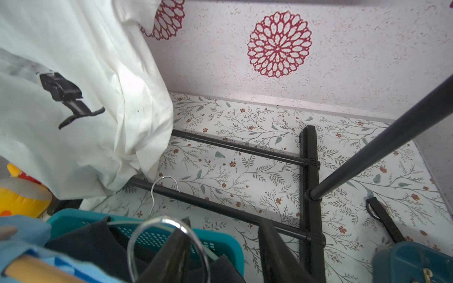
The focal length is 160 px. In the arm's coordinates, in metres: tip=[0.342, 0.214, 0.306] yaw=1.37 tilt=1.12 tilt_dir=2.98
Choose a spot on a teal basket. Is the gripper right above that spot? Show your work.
Teal basket: pixel (69, 219)
Where the gripper would land: (234, 253)
Error right in the picture: about -0.299 m
Error up in the picture: about 0.046 m
Picture right, in the arm's axes = (cos(yaw), sin(yaw)) = (cos(1.37), sin(1.37)) = (0.199, 0.980)
Picture up, in the arm's axes = (-sin(yaw), cos(yaw)) = (-0.980, 0.199)
Move = error right * picture right + error up * picture up = -0.299 * (0.199, 0.980) + 0.046 * (-0.980, 0.199) = (-0.105, -0.284) m
Goal = tip + move = (0.342, 0.214) + (-0.105, -0.284) = (0.237, -0.070) m
Distance to move = sqrt((-0.105)^2 + (-0.284)^2) = 0.303 m
Lined up (within 0.02 m)? 0.303 >= 0.02, so no
